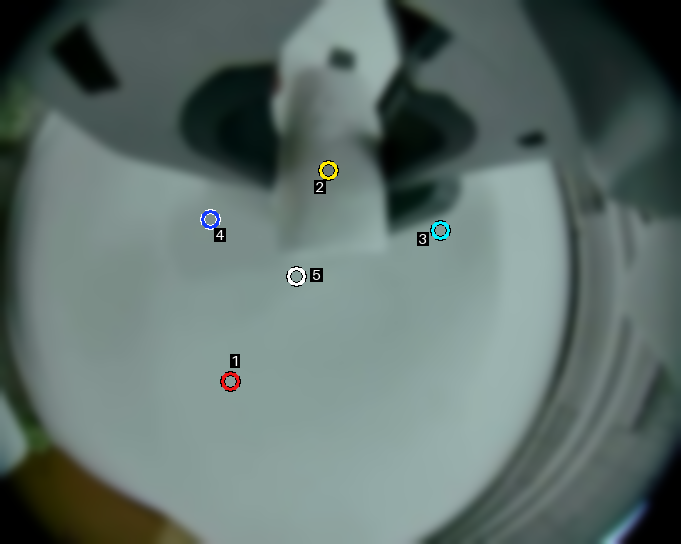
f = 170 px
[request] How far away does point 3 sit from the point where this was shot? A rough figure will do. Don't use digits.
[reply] twenty centimetres
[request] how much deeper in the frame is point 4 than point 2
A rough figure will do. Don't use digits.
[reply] nine centimetres
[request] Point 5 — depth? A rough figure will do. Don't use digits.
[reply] sixteen centimetres
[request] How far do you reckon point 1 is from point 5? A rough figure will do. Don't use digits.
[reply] fourteen centimetres
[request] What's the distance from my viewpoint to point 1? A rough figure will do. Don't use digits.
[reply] fourteen centimetres
